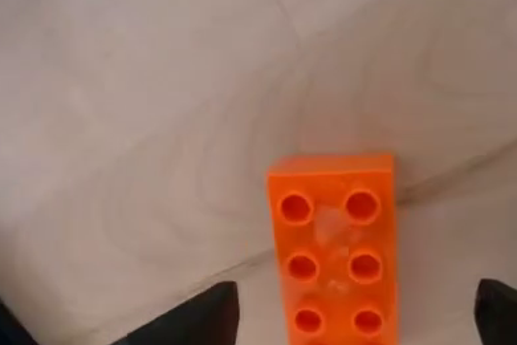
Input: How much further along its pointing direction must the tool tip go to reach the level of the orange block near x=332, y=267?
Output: 0.009 m
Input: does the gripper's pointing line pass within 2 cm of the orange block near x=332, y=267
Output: yes
